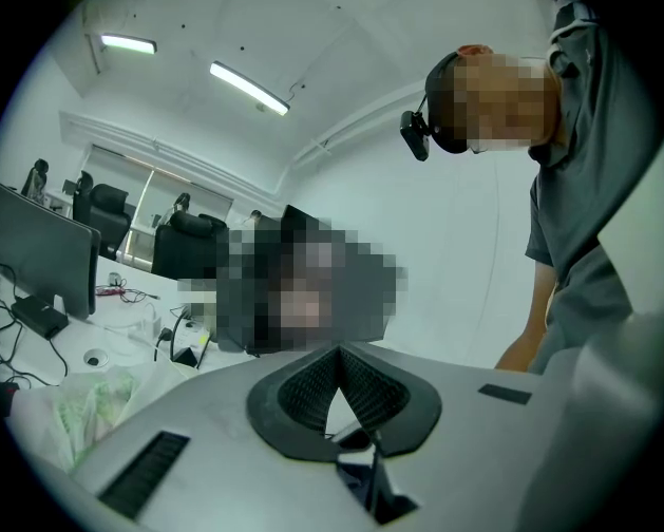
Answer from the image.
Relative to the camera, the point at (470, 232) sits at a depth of 80 cm.
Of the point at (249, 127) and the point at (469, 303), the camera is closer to the point at (469, 303).
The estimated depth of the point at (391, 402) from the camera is 6 cm.
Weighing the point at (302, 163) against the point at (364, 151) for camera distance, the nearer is the point at (364, 151).
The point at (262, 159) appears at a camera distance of 234 cm.
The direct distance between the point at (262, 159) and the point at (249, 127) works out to 64 cm.
